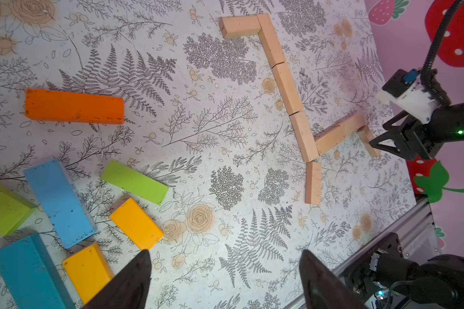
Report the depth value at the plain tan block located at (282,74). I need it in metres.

0.331 m

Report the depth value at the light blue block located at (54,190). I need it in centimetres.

18.7 cm

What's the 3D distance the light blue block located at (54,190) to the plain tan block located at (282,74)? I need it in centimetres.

36.2 cm

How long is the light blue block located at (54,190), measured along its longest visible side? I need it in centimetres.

8.6 cm

